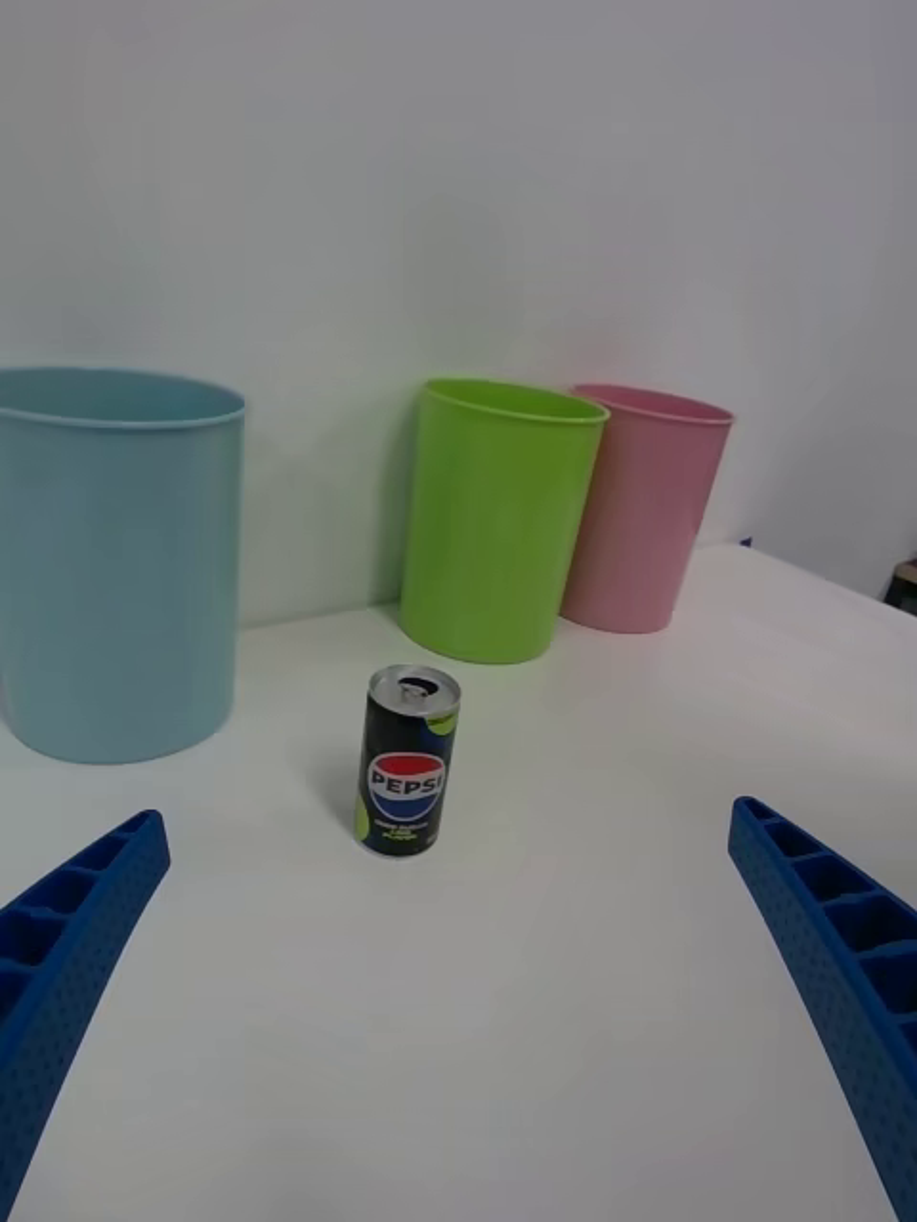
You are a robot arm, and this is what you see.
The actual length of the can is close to 4.4 in.
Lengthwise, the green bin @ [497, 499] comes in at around 10.1 in.
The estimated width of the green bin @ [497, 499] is 5.6 in.
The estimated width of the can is 2.0 in.
